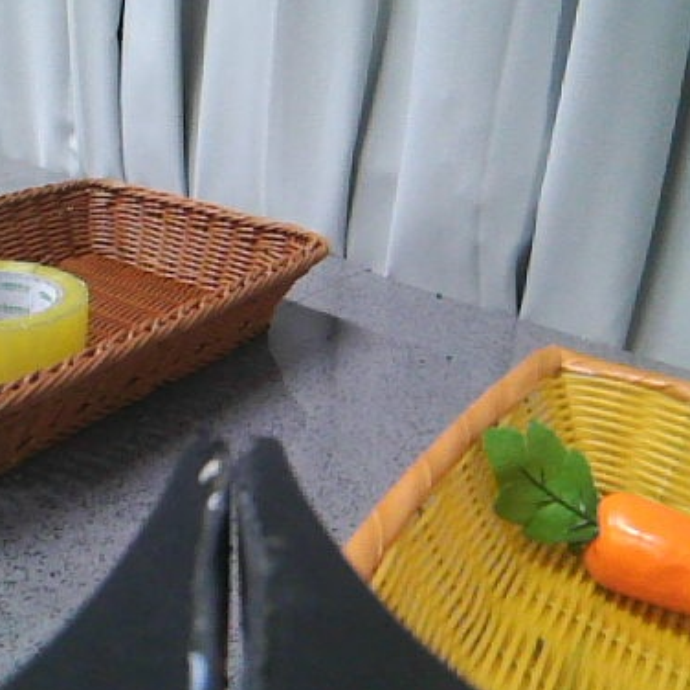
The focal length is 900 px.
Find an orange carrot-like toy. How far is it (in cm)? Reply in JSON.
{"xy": [650, 551], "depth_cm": 36.4}
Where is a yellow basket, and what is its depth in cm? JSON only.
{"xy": [507, 606], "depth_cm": 36.3}
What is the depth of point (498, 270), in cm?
68.9
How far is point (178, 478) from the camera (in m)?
0.099
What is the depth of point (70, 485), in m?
0.440
